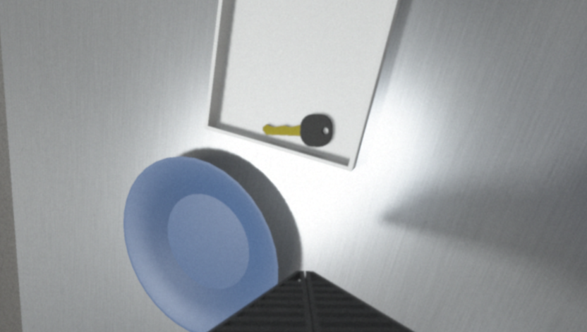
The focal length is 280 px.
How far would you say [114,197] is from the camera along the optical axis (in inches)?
10.33

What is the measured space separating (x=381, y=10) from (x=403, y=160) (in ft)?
0.266

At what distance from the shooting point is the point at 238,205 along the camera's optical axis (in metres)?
0.195

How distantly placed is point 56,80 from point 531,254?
386mm

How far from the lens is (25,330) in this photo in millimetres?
383

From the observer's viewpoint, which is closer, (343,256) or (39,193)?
(343,256)

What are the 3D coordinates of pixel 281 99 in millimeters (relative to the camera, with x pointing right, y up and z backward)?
(-7, 42, -177)

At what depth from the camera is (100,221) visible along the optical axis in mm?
277

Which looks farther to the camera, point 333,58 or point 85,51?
point 85,51

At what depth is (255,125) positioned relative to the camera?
188 millimetres

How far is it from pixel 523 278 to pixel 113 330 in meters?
0.369

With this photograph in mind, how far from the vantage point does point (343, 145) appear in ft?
0.549

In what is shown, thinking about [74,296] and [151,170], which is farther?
[74,296]

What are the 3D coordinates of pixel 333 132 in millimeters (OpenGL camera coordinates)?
(24, 20, -168)

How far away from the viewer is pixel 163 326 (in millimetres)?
268

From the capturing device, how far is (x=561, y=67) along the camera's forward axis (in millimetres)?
125

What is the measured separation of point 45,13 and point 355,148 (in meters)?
0.304
